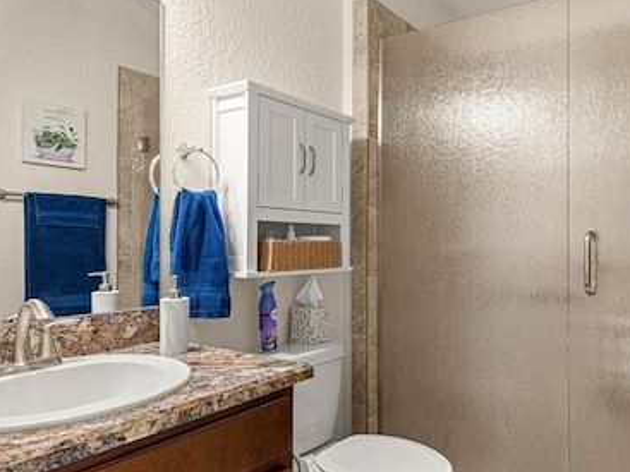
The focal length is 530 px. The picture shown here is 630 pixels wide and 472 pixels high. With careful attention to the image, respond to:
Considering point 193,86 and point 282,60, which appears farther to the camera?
point 282,60

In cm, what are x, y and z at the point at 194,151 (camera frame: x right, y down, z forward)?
(-35, -25, 168)

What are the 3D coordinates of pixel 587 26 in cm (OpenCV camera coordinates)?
(94, -73, 169)

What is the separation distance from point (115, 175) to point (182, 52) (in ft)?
1.43

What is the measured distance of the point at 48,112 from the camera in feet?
4.46

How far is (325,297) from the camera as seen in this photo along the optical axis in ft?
7.15

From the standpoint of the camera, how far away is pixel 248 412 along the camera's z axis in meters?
1.09

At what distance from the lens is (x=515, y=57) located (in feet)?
6.16

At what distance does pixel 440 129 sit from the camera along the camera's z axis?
2095 mm

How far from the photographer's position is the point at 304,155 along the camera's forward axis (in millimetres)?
1856

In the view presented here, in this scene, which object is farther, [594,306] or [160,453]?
[594,306]

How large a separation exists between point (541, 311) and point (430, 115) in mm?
904

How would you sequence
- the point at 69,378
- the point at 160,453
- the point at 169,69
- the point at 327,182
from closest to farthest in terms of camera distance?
the point at 160,453 < the point at 69,378 < the point at 169,69 < the point at 327,182

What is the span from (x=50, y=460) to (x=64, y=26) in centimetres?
105

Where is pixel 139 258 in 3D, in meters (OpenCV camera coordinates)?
(-0.46, 0.06, 1.55)

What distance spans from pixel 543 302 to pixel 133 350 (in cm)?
132

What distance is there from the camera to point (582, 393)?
5.54 ft

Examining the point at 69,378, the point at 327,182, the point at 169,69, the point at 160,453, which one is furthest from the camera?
the point at 327,182

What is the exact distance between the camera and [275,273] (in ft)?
5.58

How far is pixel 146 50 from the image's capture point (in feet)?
5.10

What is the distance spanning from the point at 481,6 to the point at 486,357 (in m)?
1.92

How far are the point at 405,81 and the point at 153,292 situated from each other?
132cm

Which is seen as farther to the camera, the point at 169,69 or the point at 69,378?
the point at 169,69
